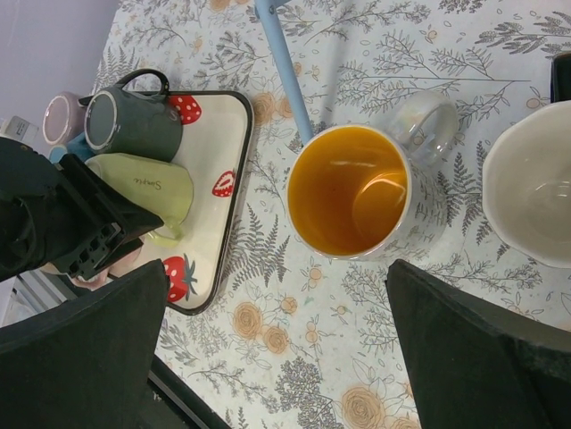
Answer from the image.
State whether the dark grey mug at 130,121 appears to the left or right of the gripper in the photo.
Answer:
left
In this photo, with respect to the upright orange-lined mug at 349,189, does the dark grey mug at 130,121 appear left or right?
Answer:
left
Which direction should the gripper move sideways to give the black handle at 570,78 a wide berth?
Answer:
left
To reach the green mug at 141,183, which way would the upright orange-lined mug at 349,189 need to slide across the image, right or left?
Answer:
left
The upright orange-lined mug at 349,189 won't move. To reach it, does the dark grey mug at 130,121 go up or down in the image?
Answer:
down
